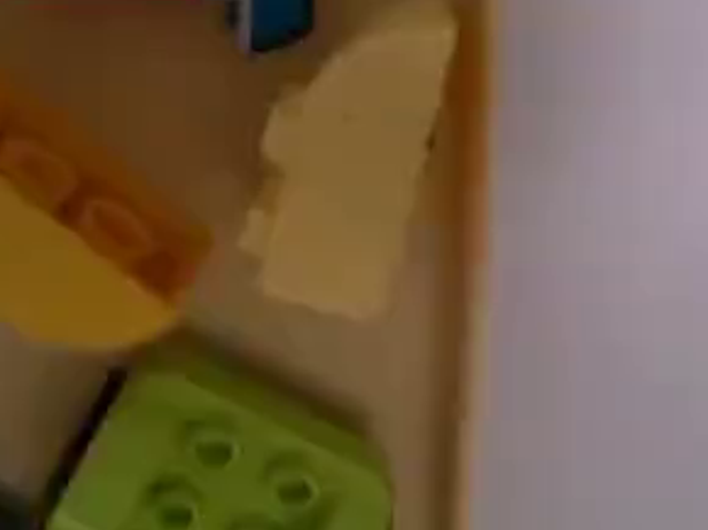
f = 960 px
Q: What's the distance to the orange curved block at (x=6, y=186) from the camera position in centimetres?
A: Maybe 14 centimetres.
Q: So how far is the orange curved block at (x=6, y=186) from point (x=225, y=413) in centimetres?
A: I'd say 5 centimetres.
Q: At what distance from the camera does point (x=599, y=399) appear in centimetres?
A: Somewhere near 19 centimetres.
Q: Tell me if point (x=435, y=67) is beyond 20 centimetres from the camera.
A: nope
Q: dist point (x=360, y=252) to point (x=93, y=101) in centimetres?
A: I'd say 6 centimetres.
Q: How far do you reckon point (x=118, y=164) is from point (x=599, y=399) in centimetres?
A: I get 10 centimetres.
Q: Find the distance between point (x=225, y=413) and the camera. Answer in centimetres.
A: Estimated at 17 centimetres.
